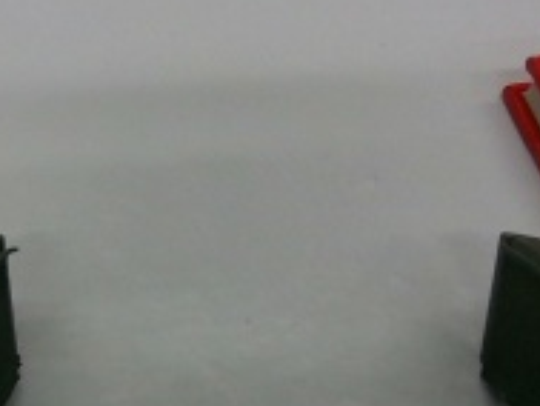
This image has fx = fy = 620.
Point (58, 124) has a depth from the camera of 0.123 m.
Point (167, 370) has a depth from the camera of 0.099 m.
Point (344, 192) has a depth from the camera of 0.120 m.
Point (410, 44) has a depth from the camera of 0.143 m.
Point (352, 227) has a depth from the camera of 0.116 m.
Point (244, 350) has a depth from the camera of 0.102 m.
